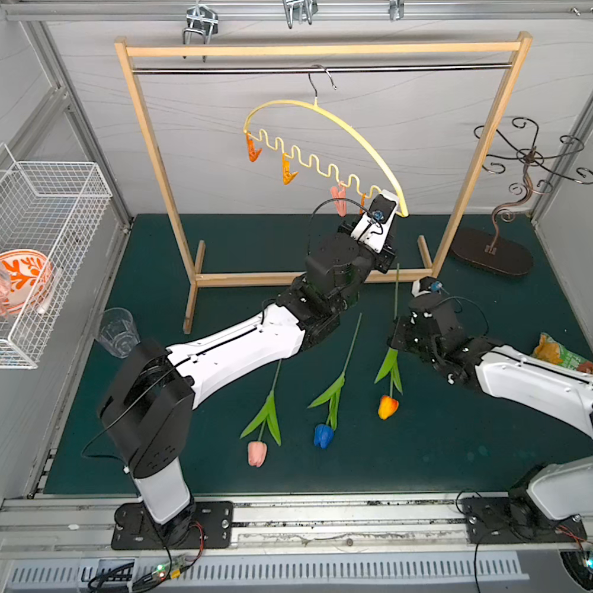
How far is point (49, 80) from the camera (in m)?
0.93
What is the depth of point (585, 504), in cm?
56.2
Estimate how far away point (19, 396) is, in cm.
80.2
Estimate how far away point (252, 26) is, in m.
0.88
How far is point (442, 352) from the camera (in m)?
0.69
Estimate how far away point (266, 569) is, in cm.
71.3
